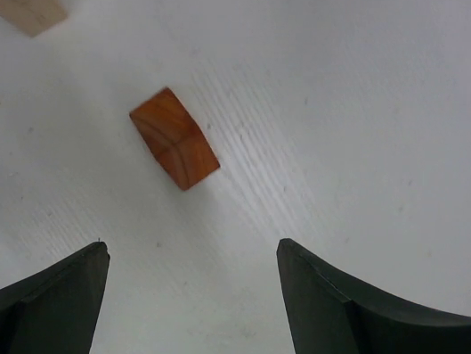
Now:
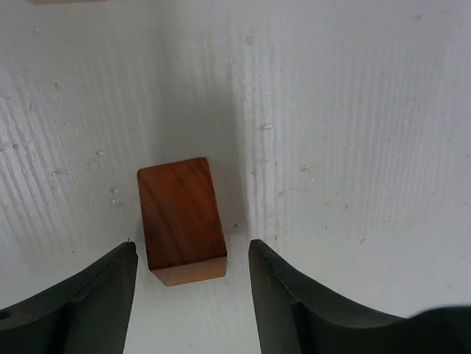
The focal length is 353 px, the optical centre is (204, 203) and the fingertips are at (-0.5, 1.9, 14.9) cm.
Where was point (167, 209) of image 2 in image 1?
[156, 124]
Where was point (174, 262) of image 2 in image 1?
[170, 146]
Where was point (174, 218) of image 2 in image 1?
[161, 124]
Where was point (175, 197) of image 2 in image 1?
[158, 115]
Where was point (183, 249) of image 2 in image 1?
[173, 137]
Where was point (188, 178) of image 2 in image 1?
[162, 101]
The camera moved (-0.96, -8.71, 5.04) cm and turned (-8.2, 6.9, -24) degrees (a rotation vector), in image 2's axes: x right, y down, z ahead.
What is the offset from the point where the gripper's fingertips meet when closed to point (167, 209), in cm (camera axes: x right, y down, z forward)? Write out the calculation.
In image 1: (156, 124)
Lens distortion: small
Corrected for the turn = (156, 124) rotated by (8.2, -6.9, 24) degrees = (160, 45)
Shift in y = 45 - 209 = -164 px
Pixels from centre = 45 - 203 = -158 px
Depth = (focal length * move down - pixels from centre * move ahead) / shift = (353 * (-8.71) - (-158) * 5.04) / (-164) = (-3074.63 - (-796.32)) / (-164) = -2278.31 / (-164) = 13.9 cm
Right of the camera = (x - centre x) * depth / focal length = (167 - 204) * 13.9 / 353 = -1.5 cm
Down from the camera = (y - centre y) * depth / focal length = (209 - 203) * 13.9 / 353 = 0.2 cm
Offset = (right, down, depth) - fingertips = (-1.5, 0.2, 13.9) - (-0.5, 1.9, 14.9) = (-1.0, -1.7, -1.0) cm
Between the fingers? no
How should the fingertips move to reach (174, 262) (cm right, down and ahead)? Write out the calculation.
In image 1: (170, 146)
Lens distortion: small
Corrected for the turn = (170, 146) rotated by (8.2, -6.9, 24) degrees = (164, 74)
Shift in y = 74 - 262 = -188 px
Pixels from centre = 74 - 203 = -129 px
Depth = (focal length * move down - pixels from centre * move ahead) / shift = (353 * (-8.71) - (-129) * 5.04) / (-188) = (-3074.63 - (-650.16)) / (-188) = -2424.47 / (-188) = 12.9 cm
Right of the camera = (x - centre x) * depth / focal length = (174 - 204) * 12.9 / 353 = -1.1 cm
Down from the camera = (y - centre y) * depth / focal length = (262 - 203) * 12.9 / 353 = 2.2 cm
Offset = (right, down, depth) - fingertips = (-1.1, 2.2, 12.9) - (-0.5, 1.9, 14.9) = (-0.6, 0.3, -2.0) cm
Between the fingers? maybe
